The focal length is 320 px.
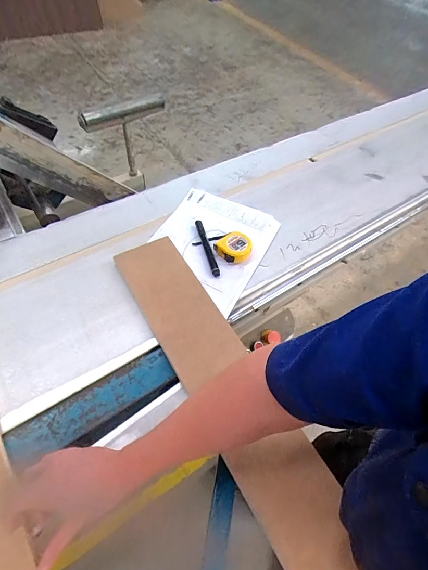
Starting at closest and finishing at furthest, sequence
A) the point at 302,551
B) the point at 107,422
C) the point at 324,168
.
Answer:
the point at 302,551 → the point at 107,422 → the point at 324,168

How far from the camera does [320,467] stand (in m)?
0.446

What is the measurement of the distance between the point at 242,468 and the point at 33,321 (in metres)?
0.427

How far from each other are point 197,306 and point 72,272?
0.875ft

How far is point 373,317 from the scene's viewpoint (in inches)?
9.59

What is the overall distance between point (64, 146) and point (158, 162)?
0.716 meters

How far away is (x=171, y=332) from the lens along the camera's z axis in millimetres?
545

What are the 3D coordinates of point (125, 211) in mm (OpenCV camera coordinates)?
(-203, -170, 731)

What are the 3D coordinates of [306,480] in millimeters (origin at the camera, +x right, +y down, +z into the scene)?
(128, 270, 439)

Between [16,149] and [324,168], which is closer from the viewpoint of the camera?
[16,149]

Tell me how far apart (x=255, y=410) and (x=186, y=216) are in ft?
1.685

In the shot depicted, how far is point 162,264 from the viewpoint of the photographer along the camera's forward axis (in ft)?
2.029

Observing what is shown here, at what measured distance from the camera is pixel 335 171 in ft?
2.838

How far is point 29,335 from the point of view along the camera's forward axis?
0.550 m

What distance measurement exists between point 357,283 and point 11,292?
168.0cm

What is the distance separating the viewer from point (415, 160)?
984mm

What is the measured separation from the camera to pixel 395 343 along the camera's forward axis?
0.727 ft

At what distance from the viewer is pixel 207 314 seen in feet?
1.871

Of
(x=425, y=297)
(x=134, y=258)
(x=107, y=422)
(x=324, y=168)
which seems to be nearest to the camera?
(x=425, y=297)

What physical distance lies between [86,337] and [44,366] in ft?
0.253

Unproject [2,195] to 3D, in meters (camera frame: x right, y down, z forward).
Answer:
(-0.470, -0.200, 0.707)

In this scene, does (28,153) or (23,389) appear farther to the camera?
(28,153)

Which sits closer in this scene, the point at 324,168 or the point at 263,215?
the point at 263,215
